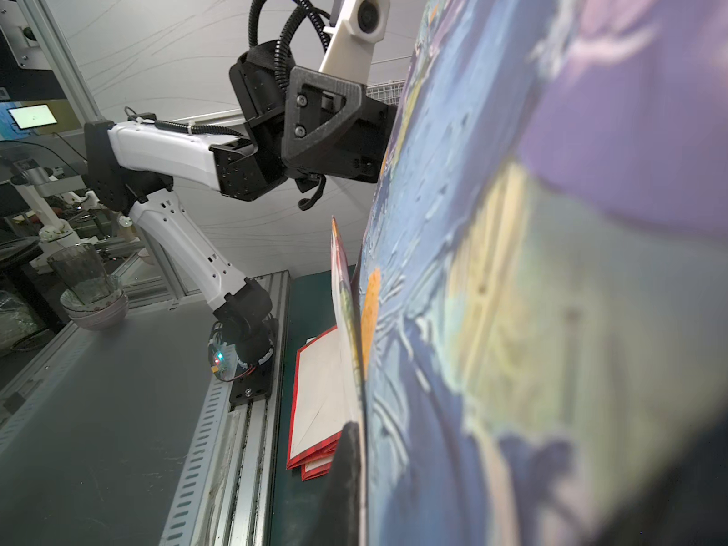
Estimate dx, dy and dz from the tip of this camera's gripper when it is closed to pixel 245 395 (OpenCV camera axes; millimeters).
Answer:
(-200, 145, 426)

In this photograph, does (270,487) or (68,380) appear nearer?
(270,487)

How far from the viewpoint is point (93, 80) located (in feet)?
2.01

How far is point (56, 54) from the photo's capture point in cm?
58.4

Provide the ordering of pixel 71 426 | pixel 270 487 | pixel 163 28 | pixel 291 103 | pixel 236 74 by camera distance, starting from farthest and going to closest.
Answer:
pixel 163 28
pixel 71 426
pixel 270 487
pixel 236 74
pixel 291 103

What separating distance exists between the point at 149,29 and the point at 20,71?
30.9 cm

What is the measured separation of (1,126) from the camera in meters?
0.65

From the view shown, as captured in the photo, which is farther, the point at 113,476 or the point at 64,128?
the point at 64,128

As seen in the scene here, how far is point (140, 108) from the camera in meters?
0.65

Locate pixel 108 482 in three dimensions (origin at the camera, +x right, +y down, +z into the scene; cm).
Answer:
(-36.8, 28.0, 44.1)

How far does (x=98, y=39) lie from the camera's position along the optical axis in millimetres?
584

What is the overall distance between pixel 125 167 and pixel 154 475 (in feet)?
1.33

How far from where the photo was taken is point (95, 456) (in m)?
0.48

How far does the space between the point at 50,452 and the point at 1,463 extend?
7.2cm

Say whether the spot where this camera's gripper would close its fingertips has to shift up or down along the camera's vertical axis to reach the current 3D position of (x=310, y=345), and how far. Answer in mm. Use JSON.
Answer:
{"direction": "down", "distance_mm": 75}

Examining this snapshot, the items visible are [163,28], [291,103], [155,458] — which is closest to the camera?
[291,103]

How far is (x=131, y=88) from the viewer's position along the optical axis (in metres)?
0.63

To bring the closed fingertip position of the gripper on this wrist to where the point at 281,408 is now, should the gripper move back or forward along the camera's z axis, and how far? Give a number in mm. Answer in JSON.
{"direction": "forward", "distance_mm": 418}

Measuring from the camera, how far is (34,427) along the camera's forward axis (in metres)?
0.54

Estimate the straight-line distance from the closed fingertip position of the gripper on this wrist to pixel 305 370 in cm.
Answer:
45.3

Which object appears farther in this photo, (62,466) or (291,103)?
(62,466)

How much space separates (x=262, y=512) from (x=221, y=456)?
0.353 ft

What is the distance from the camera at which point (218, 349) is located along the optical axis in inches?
22.74

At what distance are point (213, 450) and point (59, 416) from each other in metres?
0.34

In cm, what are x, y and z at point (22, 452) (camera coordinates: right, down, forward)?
(-55.7, 27.2, 49.8)

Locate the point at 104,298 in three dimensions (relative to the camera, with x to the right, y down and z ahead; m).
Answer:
(-0.620, 0.056, 0.721)
